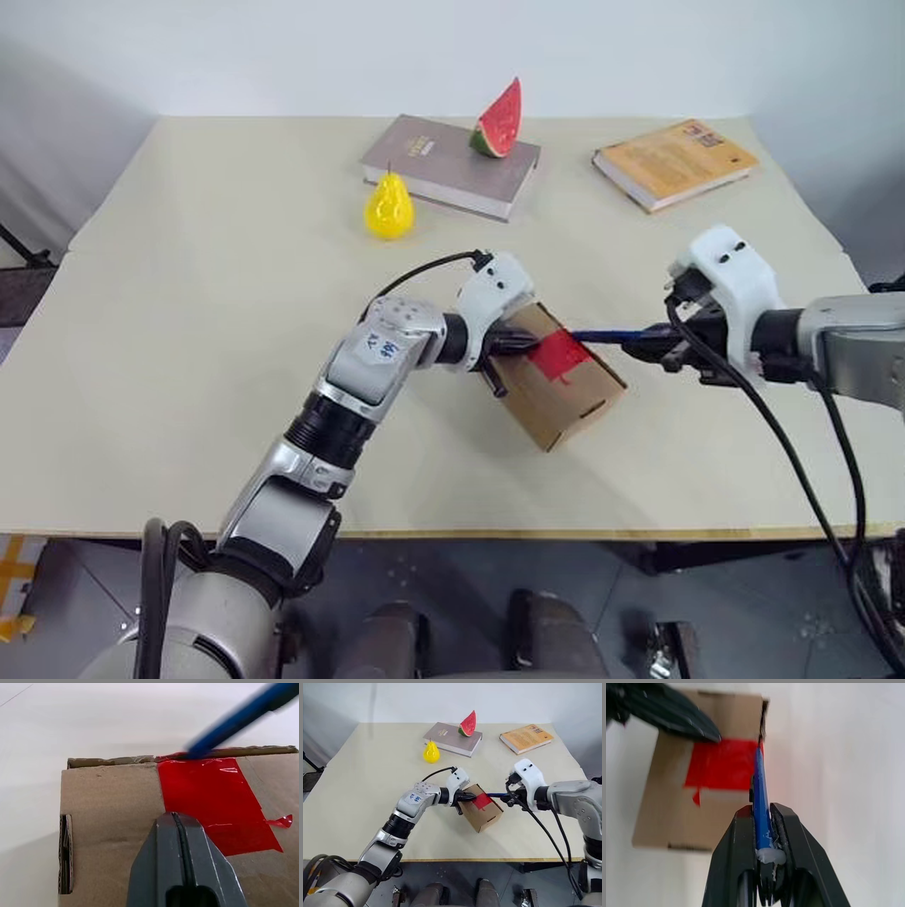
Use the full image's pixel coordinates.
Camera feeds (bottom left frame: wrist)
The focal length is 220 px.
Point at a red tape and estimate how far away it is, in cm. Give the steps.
Pixel: (215, 802)
Edges: (169, 760), (278, 843)
Size in pixels = sqrt((278 - 169)^2 + (843 - 760)^2) = 137 px
Actual size: about 7.1 cm
Distance = focal length * actual size / size in pixels = 220 * 7.1 / 137 = 11.4 cm
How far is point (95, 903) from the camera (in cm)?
8.1
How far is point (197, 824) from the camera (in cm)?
8.2
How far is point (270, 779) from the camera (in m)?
0.128
